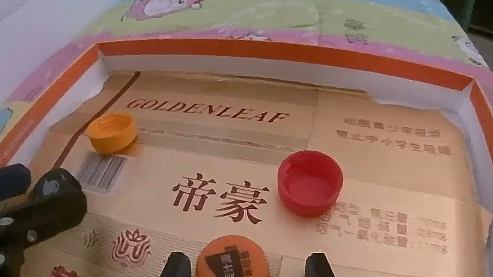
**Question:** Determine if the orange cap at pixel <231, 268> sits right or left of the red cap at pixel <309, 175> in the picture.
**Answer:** left

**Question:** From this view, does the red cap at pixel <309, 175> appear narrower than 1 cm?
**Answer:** no

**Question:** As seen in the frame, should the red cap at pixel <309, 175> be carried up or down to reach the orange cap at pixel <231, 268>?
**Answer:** down

